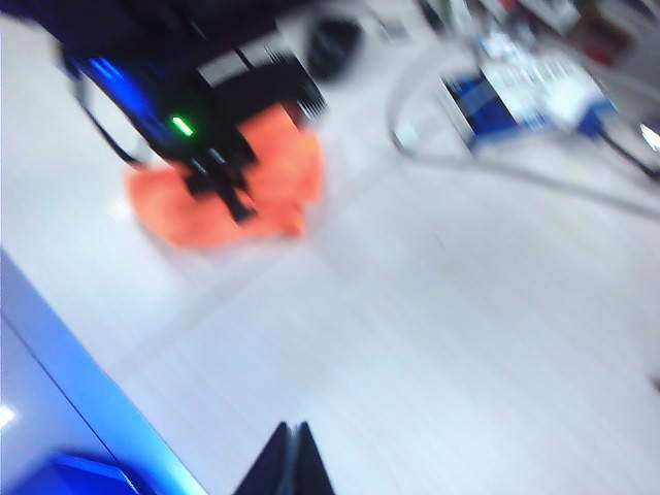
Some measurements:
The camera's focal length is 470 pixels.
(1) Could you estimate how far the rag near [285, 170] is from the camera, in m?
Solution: 0.399
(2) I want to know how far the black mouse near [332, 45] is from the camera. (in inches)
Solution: 20.4
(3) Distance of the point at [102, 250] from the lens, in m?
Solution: 0.411
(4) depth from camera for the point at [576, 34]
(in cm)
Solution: 60.4
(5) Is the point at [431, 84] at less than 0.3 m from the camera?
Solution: No.
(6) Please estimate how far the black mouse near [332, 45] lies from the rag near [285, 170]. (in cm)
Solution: 20.1
